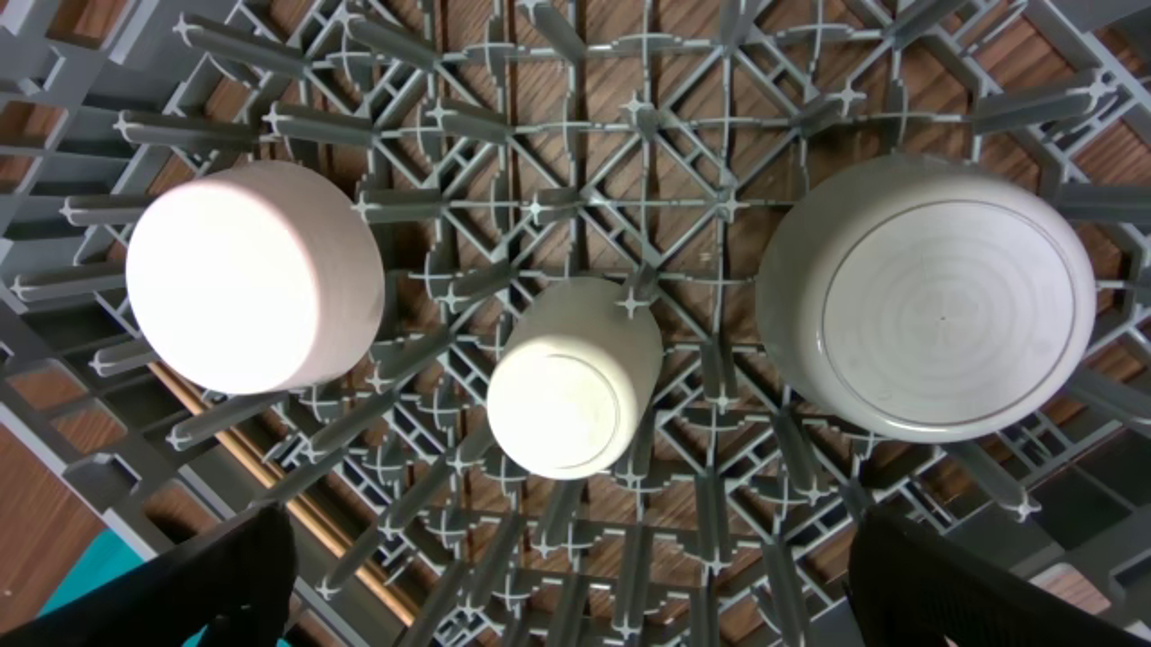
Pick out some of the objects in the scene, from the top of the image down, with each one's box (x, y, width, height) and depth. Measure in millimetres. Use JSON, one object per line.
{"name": "gray plastic dish rack", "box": [0, 0, 1151, 645], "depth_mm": 304}
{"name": "white cup", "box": [755, 156, 340, 286], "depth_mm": 203}
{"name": "white cup", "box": [126, 162, 259, 232], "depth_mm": 255}
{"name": "white cup", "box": [487, 277, 177, 203], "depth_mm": 210}
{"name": "wooden chopstick", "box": [149, 363, 266, 262], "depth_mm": 358}
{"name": "teal object", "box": [40, 530, 160, 117], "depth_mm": 428}

